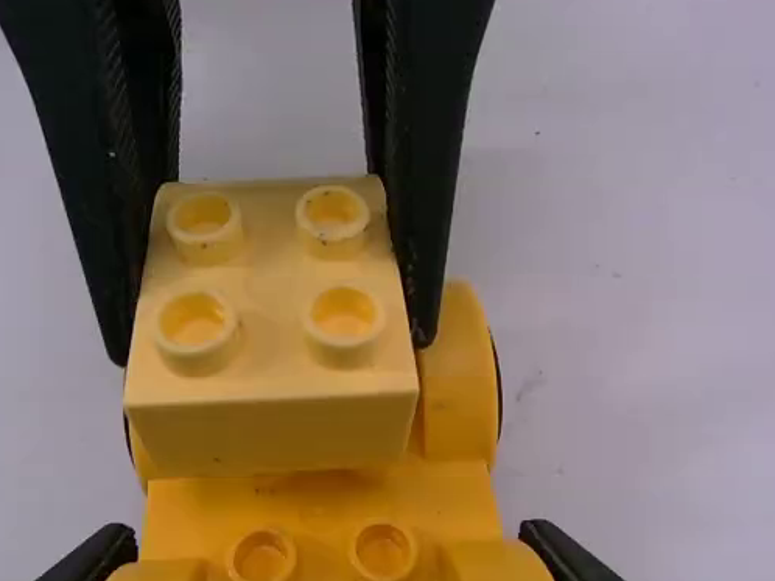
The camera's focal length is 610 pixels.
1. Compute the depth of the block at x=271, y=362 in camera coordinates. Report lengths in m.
Approximately 0.071 m.
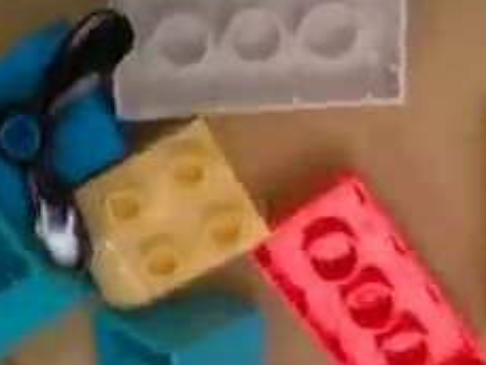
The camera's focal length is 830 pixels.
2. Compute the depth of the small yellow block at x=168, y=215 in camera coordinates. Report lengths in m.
Approximately 0.192 m.
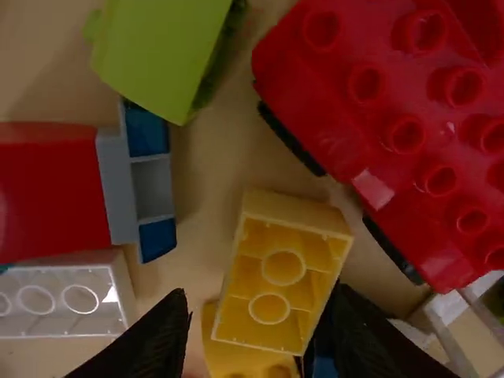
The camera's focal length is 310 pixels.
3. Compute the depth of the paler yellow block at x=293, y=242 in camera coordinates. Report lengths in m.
Approximately 0.087 m.
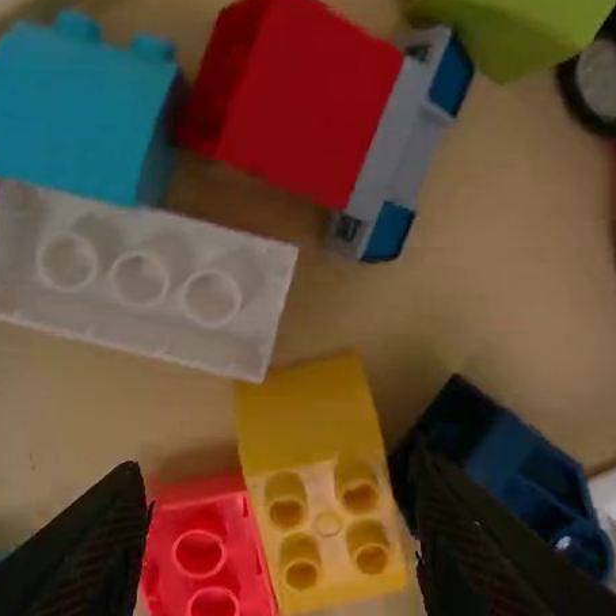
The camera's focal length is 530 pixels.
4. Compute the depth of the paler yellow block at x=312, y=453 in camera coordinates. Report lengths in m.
Approximately 0.119 m.
